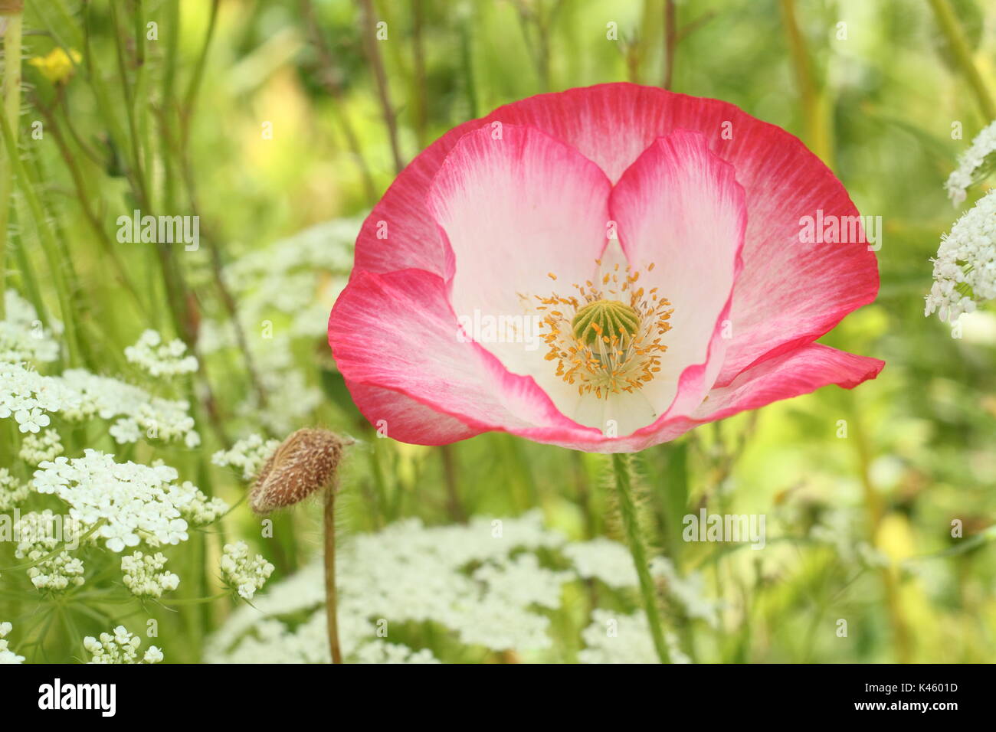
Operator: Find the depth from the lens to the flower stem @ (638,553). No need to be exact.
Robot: The flower stem @ (638,553) appears at a camera distance of 231 mm.
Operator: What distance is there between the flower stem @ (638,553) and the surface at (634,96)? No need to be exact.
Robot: The segment joining the flower stem @ (638,553) and the surface at (634,96) has a length of 69 mm.
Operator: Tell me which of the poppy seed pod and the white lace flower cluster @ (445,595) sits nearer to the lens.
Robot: Between the poppy seed pod and the white lace flower cluster @ (445,595), the lens is nearest to the poppy seed pod.
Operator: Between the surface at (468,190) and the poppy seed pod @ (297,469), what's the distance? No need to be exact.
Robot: The surface at (468,190) and the poppy seed pod @ (297,469) sit about 48 mm from each other.
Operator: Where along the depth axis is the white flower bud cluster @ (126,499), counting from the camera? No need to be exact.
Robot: From the viewpoint of this photo, the white flower bud cluster @ (126,499) is 218 mm away.
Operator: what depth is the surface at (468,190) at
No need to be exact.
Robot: From the viewpoint of this photo, the surface at (468,190) is 227 mm away.
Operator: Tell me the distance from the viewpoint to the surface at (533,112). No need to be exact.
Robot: The surface at (533,112) is at a depth of 235 mm.
